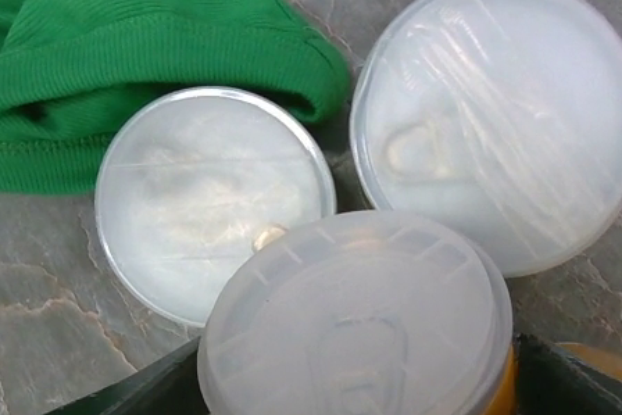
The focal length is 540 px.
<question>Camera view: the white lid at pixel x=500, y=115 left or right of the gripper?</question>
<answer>Right.</answer>
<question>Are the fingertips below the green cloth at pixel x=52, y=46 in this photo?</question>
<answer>Yes.</answer>
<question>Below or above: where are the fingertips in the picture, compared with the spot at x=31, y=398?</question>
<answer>Above.</answer>
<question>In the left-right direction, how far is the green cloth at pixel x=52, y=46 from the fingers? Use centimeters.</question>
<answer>10.2 cm left.</answer>
